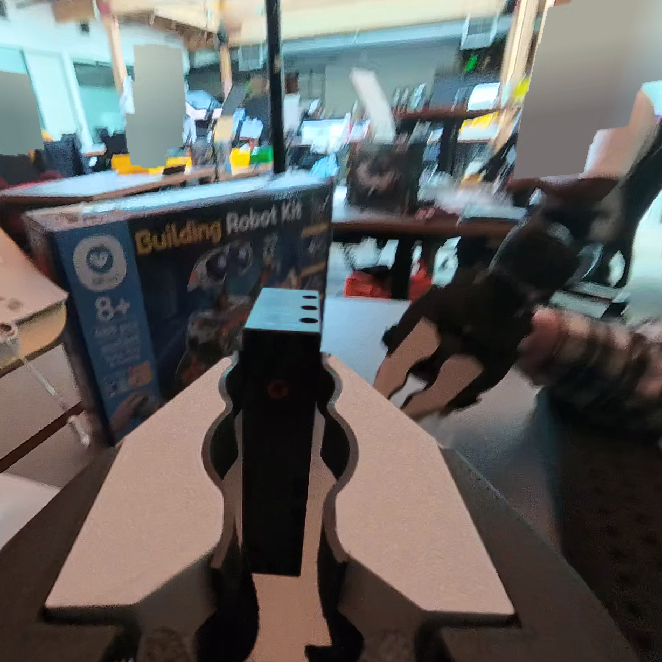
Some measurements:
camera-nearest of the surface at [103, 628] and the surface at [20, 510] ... surface at [103, 628]
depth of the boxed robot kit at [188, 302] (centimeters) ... 43.0
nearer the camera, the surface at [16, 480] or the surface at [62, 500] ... surface at [62, 500]
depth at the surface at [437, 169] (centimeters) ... 288.2
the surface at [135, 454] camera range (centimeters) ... 8.4
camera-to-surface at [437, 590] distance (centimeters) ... 6.2
